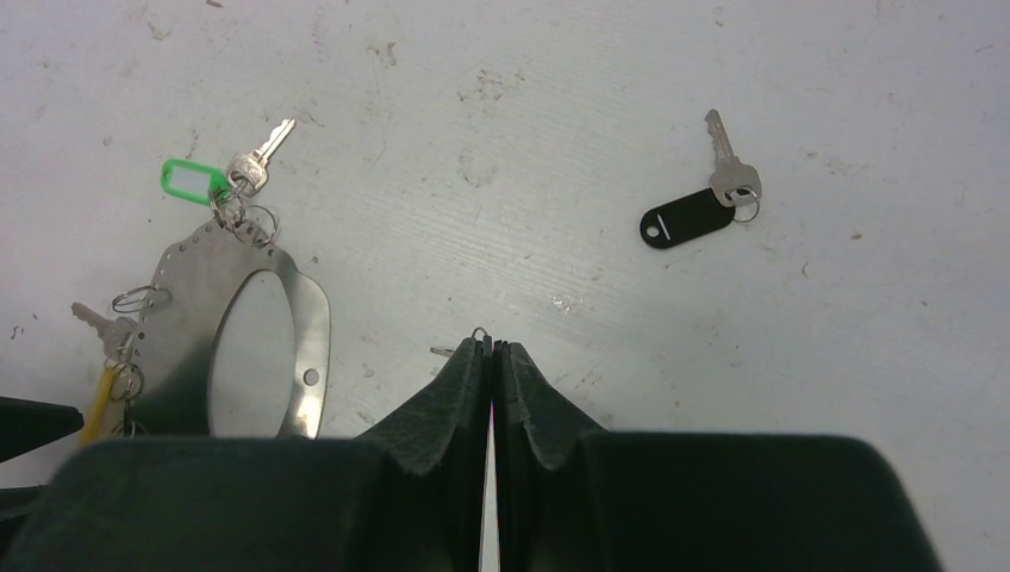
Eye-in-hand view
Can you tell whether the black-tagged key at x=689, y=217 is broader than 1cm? Yes
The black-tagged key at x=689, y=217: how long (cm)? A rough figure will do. Approximately 4cm
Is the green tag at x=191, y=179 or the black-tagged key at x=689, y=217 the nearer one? The black-tagged key
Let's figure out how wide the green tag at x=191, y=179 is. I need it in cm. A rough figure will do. Approximately 2cm
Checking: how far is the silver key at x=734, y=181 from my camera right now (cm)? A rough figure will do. Approximately 26cm
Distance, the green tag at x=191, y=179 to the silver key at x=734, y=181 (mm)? Approximately 309mm
